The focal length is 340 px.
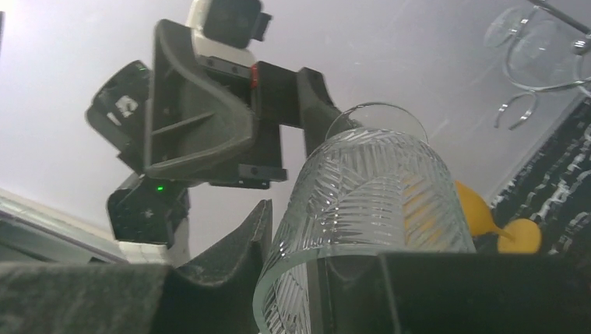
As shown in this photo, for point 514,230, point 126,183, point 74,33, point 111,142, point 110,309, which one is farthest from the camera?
point 74,33

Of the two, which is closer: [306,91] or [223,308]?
[223,308]

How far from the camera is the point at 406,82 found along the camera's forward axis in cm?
61.1

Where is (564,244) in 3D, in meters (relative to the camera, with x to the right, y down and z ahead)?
(0.374, 0.108, 0.468)

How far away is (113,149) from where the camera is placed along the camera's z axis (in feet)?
2.190

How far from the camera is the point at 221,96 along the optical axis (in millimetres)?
165

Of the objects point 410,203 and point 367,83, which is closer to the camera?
point 410,203

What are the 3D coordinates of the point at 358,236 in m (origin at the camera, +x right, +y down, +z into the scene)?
(0.016, 0.018, 0.086)

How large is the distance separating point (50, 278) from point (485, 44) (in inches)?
27.00

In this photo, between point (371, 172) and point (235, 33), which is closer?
point (371, 172)

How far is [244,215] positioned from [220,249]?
0.674m

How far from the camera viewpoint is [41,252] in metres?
2.233

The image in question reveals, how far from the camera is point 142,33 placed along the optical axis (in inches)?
22.96

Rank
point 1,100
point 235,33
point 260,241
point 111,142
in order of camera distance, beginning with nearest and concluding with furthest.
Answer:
1. point 260,241
2. point 235,33
3. point 111,142
4. point 1,100

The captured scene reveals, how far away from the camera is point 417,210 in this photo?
9.7cm

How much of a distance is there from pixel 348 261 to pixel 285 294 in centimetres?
4.1

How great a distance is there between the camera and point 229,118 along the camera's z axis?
0.160 metres

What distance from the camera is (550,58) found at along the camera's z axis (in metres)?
0.396

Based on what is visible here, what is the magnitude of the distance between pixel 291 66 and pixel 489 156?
16.79 inches

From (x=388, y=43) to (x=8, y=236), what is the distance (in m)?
2.885

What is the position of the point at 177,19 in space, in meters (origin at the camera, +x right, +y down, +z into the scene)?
(-0.204, -0.254, 0.573)

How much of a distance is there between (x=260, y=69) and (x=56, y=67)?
551 millimetres

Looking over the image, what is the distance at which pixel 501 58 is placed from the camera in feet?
1.922
